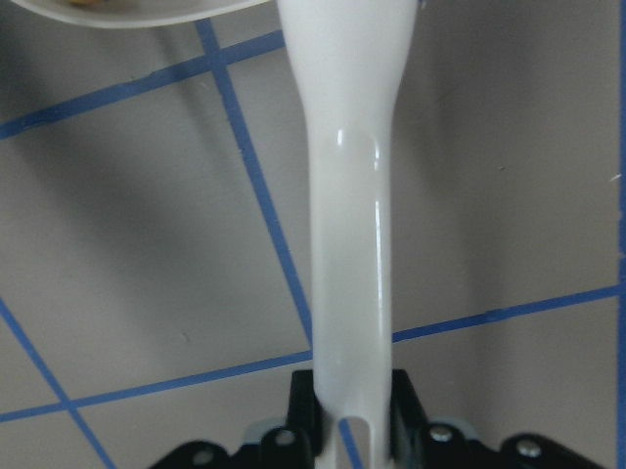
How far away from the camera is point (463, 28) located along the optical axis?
0.27 m

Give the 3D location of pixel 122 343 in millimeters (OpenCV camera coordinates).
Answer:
(-161, 90, 381)

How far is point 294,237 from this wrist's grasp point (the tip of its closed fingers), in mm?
181

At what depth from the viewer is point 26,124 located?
300 millimetres

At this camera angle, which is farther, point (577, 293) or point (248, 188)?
point (577, 293)

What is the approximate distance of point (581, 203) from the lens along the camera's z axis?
31.0 cm

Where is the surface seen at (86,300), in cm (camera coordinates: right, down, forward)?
(-18.2, 5.2, 36.3)

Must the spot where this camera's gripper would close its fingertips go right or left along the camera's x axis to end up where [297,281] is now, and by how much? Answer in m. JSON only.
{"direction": "left", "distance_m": 0.025}

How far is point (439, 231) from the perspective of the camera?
12.72 inches

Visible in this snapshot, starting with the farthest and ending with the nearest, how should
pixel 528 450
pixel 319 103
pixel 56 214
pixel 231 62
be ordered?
pixel 56 214, pixel 231 62, pixel 319 103, pixel 528 450

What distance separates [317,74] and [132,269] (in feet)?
0.90

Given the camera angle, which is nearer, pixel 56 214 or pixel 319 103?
pixel 319 103

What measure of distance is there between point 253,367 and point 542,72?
30.6 cm

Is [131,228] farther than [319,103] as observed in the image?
Yes

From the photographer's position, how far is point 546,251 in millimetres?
327

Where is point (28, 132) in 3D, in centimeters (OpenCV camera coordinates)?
(-19.1, -6.9, 30.3)

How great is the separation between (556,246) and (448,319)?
0.10 m

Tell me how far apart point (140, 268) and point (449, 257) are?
0.762 feet

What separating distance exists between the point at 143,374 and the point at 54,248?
0.13m

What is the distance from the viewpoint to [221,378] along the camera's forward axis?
15.51 inches

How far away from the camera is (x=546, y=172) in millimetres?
301

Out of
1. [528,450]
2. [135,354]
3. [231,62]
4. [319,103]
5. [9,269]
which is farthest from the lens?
[135,354]

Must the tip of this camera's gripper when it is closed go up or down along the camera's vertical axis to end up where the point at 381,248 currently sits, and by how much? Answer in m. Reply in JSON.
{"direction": "up", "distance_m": 0.054}

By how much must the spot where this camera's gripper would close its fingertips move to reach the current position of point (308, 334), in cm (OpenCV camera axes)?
(-1.7, 2.2, 20.9)

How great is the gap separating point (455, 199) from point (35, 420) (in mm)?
428

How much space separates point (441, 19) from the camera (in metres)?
0.26

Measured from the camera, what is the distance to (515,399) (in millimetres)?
392
